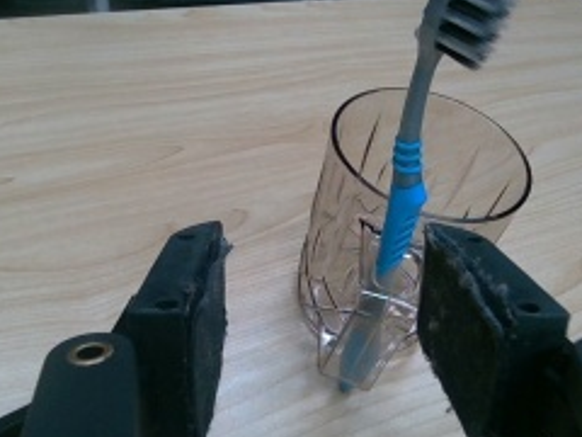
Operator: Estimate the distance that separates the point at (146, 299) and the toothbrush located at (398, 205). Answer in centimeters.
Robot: 10.1
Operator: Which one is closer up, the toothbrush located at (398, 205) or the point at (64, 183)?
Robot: toothbrush located at (398, 205)
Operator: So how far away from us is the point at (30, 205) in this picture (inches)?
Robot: 10.9
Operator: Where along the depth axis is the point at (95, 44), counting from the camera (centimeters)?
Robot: 38.8
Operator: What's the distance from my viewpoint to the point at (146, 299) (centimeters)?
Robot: 7.7
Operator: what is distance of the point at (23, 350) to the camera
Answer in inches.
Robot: 8.7
